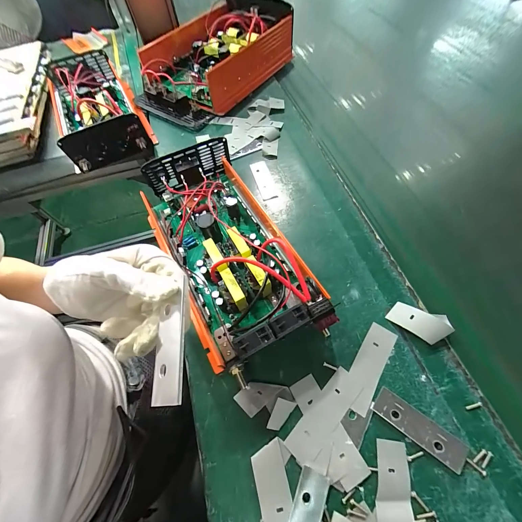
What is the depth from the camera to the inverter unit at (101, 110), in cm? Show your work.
Opposite edges: (63, 41), (123, 162)
True span across the view ≈ 26.9 cm
Apparent span = √((123 - 63)² + (162 - 41)²) = 135 px
Focal length ≈ 250 px
Distance = focal length · true span / apparent span = 250 · 26.9 / 135 = 49.8 cm
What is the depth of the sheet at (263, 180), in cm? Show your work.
Opposite edges: (257, 162), (271, 199)
True span across the view ≈ 6.6 cm
Apparent span = √((271 - 257)² + (199 - 162)²) = 40 px
Distance = focal length · true span / apparent span = 250 · 6.6 / 40 = 41.2 cm
